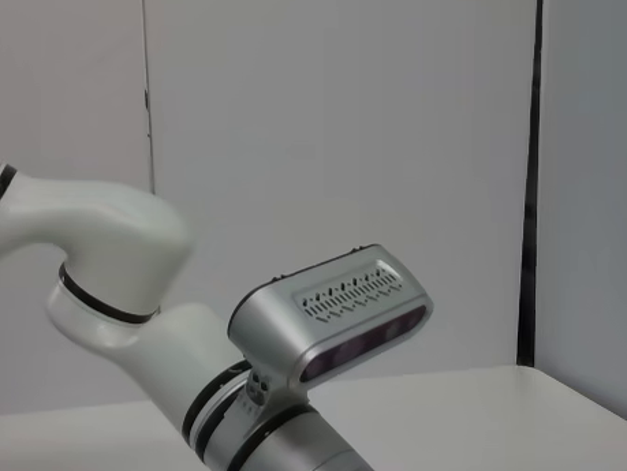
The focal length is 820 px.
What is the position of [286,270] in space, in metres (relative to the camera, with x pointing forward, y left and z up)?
(0.858, 0.028, -0.037)

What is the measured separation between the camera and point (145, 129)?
78.6cm

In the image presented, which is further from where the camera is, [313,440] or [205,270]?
[205,270]

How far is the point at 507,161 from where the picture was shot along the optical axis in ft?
2.967

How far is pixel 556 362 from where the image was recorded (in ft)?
2.980

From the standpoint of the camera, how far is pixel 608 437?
0.742 metres

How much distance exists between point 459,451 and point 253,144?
0.352 meters

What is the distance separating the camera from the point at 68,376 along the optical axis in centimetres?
80.5

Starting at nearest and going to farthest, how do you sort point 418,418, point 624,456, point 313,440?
point 313,440 < point 624,456 < point 418,418

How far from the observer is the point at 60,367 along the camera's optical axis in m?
0.802

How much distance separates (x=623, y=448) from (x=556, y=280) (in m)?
0.226

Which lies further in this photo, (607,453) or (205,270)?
(205,270)

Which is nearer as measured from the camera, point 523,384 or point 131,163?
point 131,163

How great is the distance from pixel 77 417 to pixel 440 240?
41.5cm

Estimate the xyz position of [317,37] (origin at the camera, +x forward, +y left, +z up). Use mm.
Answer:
(817, -4, 193)

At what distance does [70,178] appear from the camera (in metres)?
0.778

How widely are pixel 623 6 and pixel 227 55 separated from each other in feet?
1.196

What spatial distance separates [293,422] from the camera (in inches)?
16.07

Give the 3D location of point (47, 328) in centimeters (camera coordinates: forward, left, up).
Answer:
(79.1, 25.3, -8.9)

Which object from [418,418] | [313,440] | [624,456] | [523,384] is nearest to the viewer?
[313,440]

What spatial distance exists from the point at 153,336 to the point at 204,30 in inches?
16.12

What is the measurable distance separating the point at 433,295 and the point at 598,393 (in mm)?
198

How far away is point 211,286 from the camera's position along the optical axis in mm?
839
